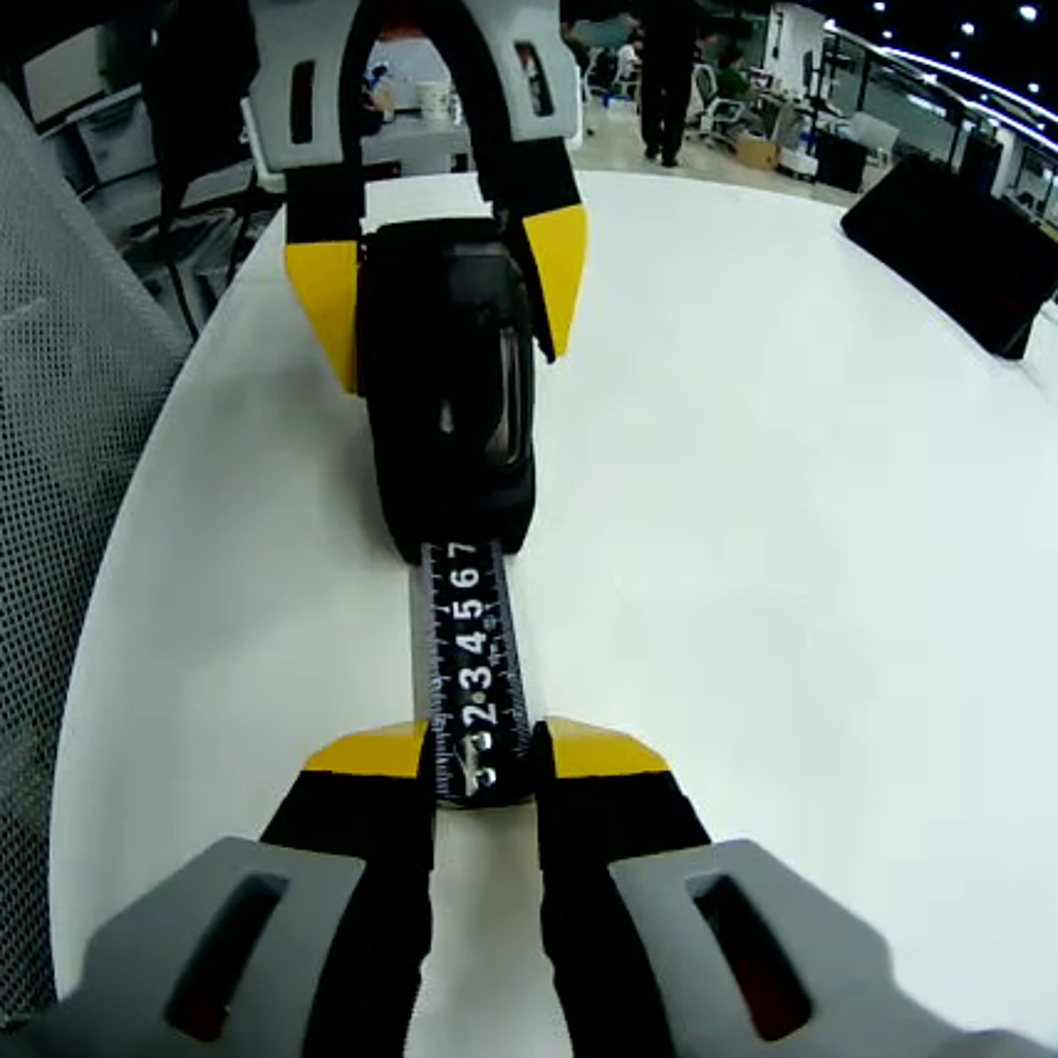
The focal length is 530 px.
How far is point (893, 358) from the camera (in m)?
0.242
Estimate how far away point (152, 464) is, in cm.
19.2
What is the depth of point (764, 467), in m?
0.183
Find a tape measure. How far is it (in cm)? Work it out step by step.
Pixel: (476, 675)
Edge pixels: (429, 676), (519, 672)
Size in pixels = √((519 - 429)² + (676 - 672)²) = 90 px
Real size ≈ 2.2 cm
Depth = focal length × real size / size in pixels = 530 × 2.2 / 90 = 13.0 cm
